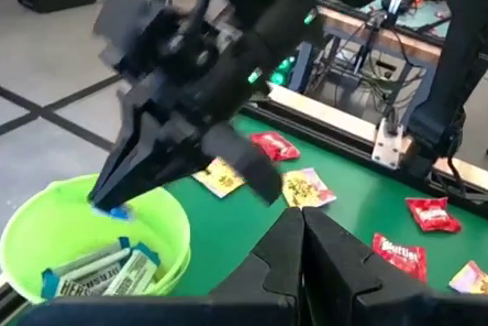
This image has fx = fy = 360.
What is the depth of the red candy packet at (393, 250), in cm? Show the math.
True size ~ 8.0 cm
Endpoints: (373, 240), (425, 266)
Size in the image = sqrt((425 - 373)**2 + (266 - 240)**2) = 58 px
Depth = focal length * true size / size in the image = 360 * 8.0 / 58 = 49.7 cm
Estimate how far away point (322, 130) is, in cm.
73.3
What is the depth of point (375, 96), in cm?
286.0
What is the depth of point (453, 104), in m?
0.546
